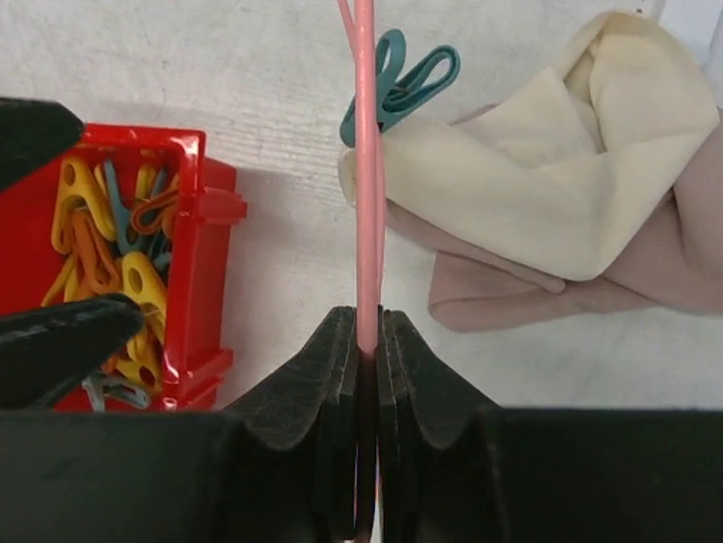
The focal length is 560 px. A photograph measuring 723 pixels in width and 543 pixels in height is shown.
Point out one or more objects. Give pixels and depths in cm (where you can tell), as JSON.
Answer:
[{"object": "clip", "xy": [394, 81]}, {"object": "underwear", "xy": [585, 188], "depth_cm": 28.3}]

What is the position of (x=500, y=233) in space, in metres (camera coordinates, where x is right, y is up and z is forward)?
(0.071, 0.019, 0.286)

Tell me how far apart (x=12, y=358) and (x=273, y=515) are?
87 mm

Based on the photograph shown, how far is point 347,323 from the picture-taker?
128 millimetres

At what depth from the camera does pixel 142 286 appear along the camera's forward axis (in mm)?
300

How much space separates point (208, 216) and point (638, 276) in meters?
0.222

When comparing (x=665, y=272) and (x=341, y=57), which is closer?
(x=665, y=272)

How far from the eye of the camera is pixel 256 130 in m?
0.333

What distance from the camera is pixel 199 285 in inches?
11.35

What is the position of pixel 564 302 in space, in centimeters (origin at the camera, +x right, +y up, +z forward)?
(11.3, -1.7, 31.1)

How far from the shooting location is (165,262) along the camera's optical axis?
0.983ft

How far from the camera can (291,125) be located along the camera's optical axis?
13.01 inches

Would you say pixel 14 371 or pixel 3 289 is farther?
pixel 3 289

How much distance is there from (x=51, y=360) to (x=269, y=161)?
0.235 m

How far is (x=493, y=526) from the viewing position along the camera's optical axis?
0.035 m

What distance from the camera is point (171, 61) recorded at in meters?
0.337

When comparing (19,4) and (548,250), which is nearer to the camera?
(548,250)

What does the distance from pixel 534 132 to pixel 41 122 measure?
0.777ft
